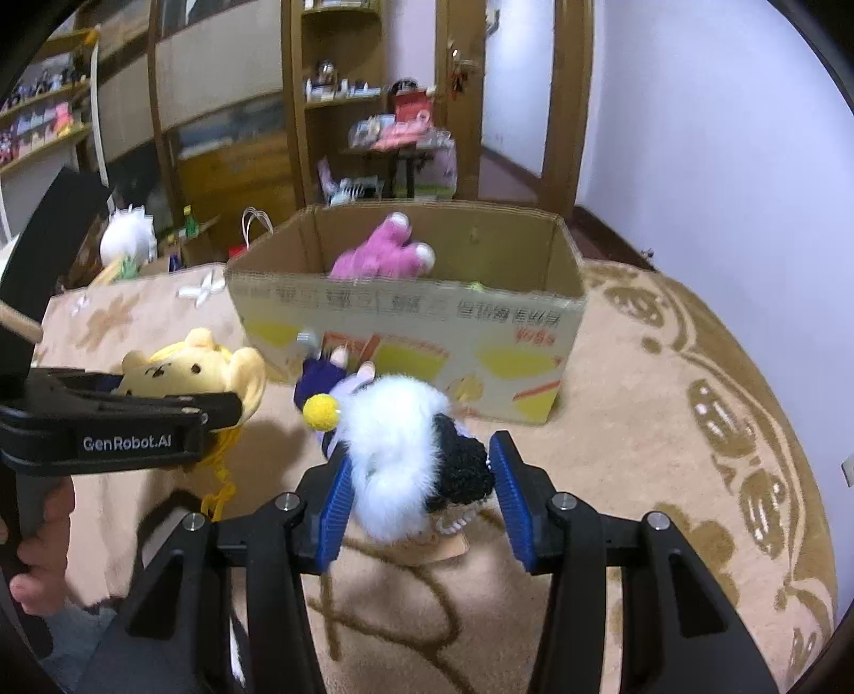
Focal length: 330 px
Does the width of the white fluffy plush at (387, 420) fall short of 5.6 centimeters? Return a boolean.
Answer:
true
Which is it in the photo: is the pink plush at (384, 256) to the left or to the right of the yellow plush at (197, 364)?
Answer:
right
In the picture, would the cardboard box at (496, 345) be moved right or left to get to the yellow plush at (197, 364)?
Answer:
left
